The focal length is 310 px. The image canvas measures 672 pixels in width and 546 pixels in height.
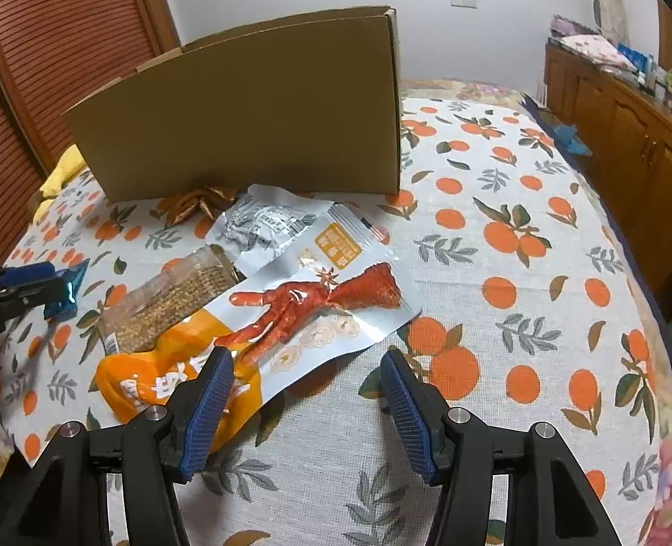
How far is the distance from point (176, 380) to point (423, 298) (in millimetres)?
126

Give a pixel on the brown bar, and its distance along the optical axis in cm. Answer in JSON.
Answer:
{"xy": [173, 301], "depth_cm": 14.4}

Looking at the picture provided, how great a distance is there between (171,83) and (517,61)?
2.269 metres

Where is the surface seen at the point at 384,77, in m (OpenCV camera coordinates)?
(0.029, -0.107, 0.145)

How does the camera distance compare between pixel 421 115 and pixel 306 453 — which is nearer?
pixel 306 453

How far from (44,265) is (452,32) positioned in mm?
2214

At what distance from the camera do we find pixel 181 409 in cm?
7.5

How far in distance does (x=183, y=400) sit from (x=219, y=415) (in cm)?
2.0

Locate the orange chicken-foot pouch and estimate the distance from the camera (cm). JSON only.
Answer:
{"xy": [274, 326], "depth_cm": 13.4}

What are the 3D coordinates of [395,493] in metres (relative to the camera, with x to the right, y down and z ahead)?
(0.025, 0.086, 0.097)

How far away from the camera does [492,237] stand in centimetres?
17.7

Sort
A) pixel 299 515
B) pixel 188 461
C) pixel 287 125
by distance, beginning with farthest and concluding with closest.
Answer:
pixel 287 125, pixel 299 515, pixel 188 461

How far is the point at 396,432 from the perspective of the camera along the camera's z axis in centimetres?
11.4

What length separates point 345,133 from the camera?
0.590ft

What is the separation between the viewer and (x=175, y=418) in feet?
0.230

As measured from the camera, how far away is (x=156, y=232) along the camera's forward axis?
0.222m

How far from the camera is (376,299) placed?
14.8 cm

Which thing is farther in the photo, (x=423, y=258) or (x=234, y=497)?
(x=423, y=258)

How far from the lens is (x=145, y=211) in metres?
0.247
